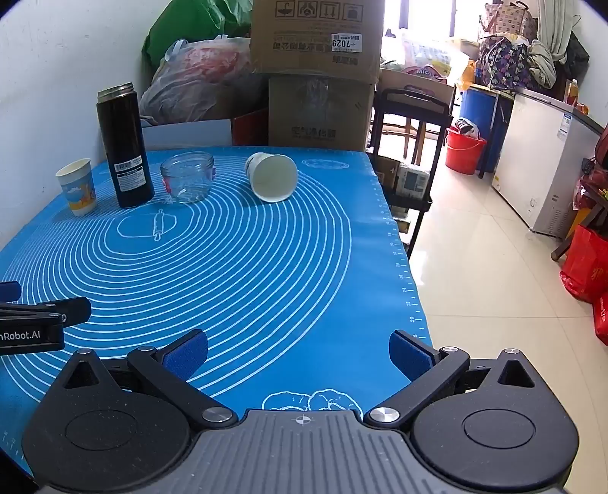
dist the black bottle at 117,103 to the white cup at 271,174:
257 millimetres
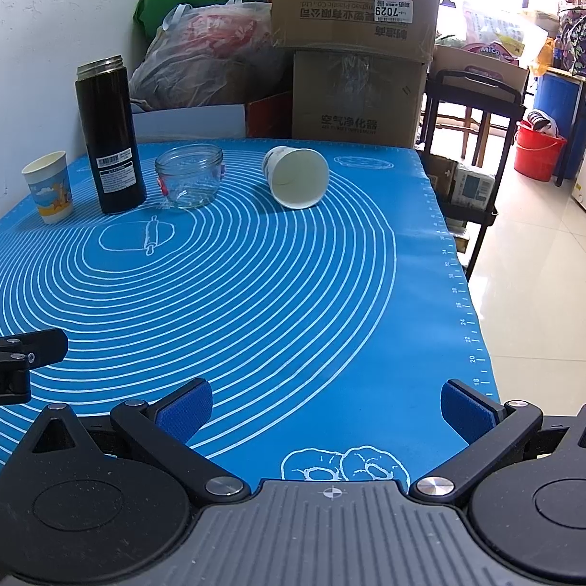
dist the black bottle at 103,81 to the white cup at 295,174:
256 millimetres
